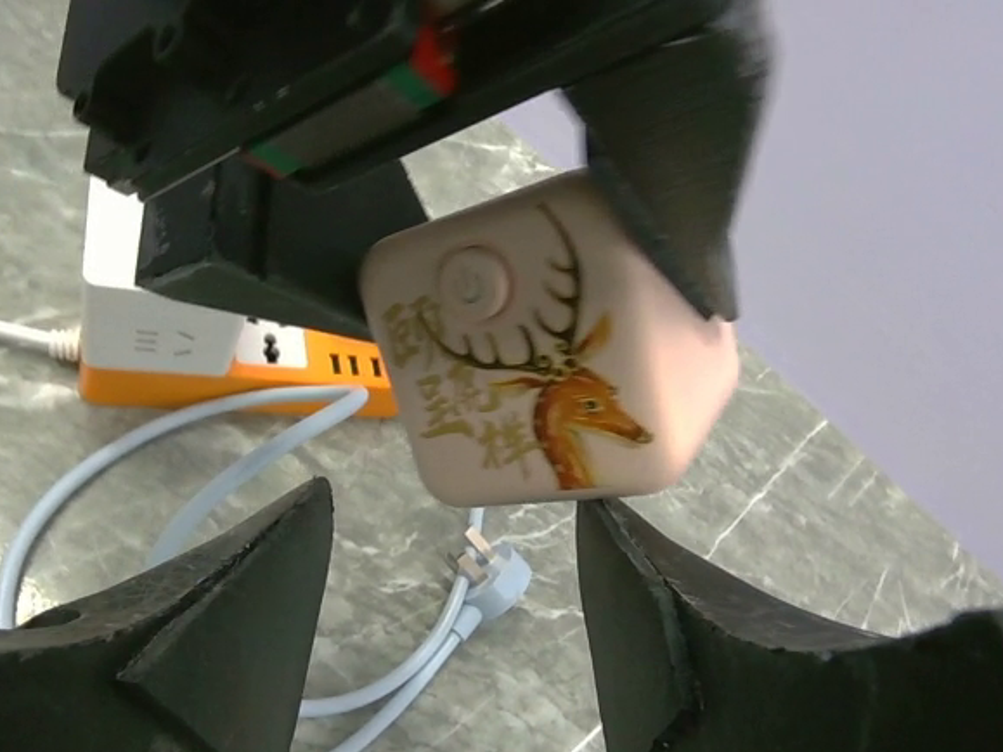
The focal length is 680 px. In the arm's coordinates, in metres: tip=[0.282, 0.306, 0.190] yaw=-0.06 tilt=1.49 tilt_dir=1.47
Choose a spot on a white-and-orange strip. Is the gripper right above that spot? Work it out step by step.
White-and-orange strip: at (219, 356)
Going straight down, the gripper lands at: (449, 496)
Error right in the picture ~ -0.054 m
Error up in the picture ~ 0.116 m
Picture right, in the arm's axes = (cos(yaw), sin(yaw)) = (cos(-0.06), sin(-0.06)) = (0.998, -0.060)
Picture up, in the arm's axes = (-sin(yaw), cos(yaw)) = (0.060, 0.998)
Move = error right * picture right + error up * picture up = -0.054 * (0.998, -0.060) + 0.116 * (0.060, 0.998) = (-0.047, 0.119) m
Target = tip + move = (0.282, 0.306) + (-0.047, 0.119) = (0.235, 0.425) m
Length of the move = sqrt((-0.047)**2 + 0.119**2) = 0.128 m
Lined up (within 0.02 m)? 0.128 >= 0.02, so no
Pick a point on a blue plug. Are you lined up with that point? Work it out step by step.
Blue plug: at (487, 572)
Going straight down, the gripper lands at: (449, 496)
Error right in the picture ~ 0.091 m
Error up in the picture ~ 0.056 m, after correcting for the viewing angle (in raw pixels, the point is below the landing spot)
Picture right, in the arm's axes = (cos(yaw), sin(yaw)) = (cos(-0.06), sin(-0.06)) = (0.998, -0.060)
Picture up, in the arm's axes = (-sin(yaw), cos(yaw)) = (0.060, 0.998)
Move = error right * picture right + error up * picture up = 0.091 * (0.998, -0.060) + 0.056 * (0.060, 0.998) = (0.094, 0.050) m
Target = tip + move = (0.282, 0.306) + (0.094, 0.050) = (0.376, 0.356) m
Length of the move = sqrt(0.094**2 + 0.050**2) = 0.106 m
Lined up (within 0.02 m)? 0.106 >= 0.02, so no
